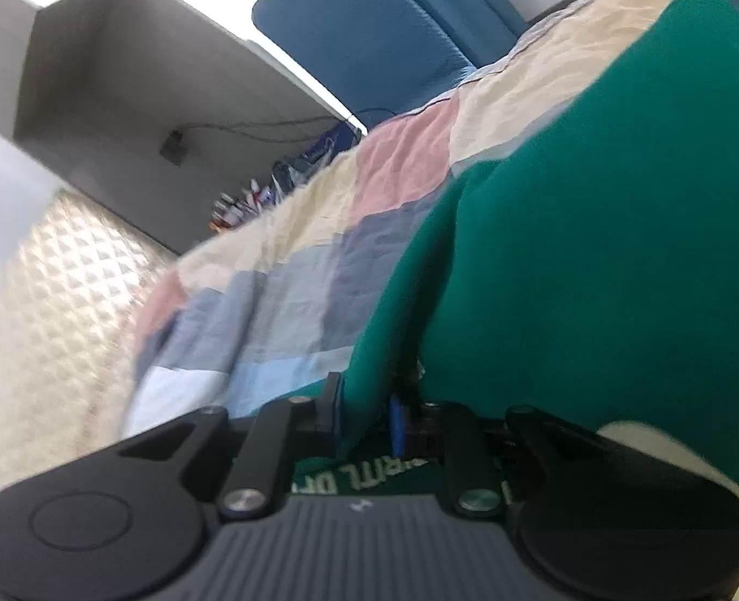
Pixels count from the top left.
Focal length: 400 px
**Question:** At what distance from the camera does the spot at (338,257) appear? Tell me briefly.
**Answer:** The z-distance from the camera to the spot at (338,257) is 19.9 inches.

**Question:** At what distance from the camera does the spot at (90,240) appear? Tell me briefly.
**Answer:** The z-distance from the camera to the spot at (90,240) is 35.7 inches.

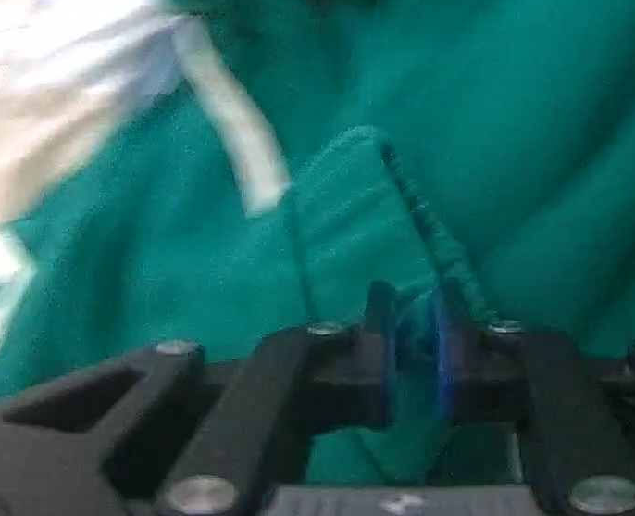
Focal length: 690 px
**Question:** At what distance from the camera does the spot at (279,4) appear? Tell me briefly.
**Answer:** The z-distance from the camera to the spot at (279,4) is 15.2 inches.

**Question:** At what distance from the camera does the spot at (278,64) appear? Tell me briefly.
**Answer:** The z-distance from the camera to the spot at (278,64) is 15.2 inches.

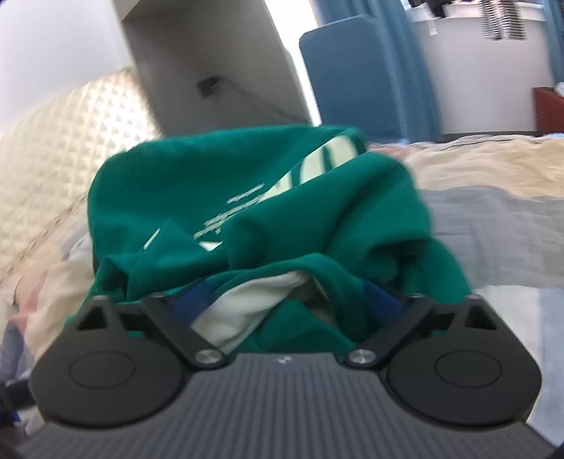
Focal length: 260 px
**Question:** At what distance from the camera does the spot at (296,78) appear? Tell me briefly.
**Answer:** The z-distance from the camera to the spot at (296,78) is 42.6 inches.

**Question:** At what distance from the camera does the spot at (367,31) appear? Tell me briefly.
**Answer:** The z-distance from the camera to the spot at (367,31) is 32.4 inches.

